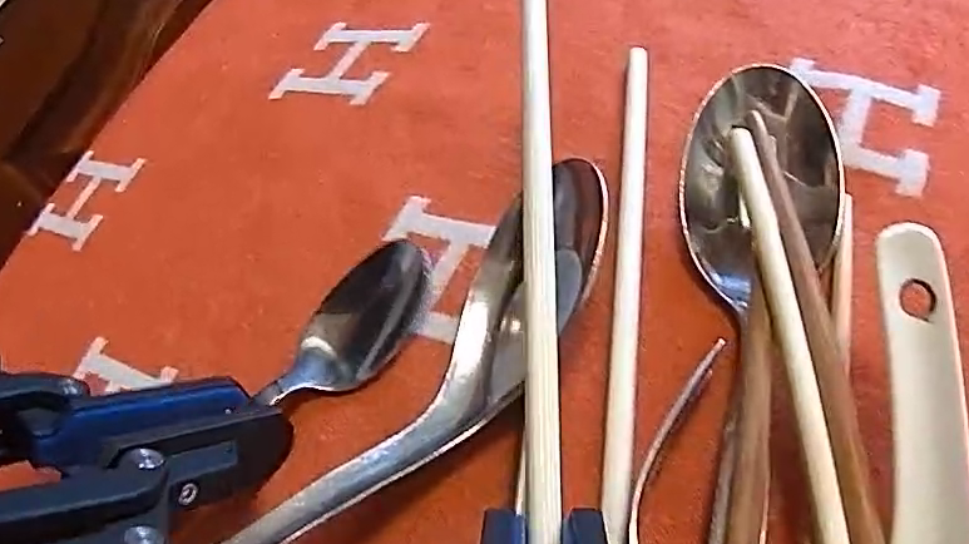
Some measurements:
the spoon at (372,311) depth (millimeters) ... 194
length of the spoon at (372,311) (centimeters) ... 4.8
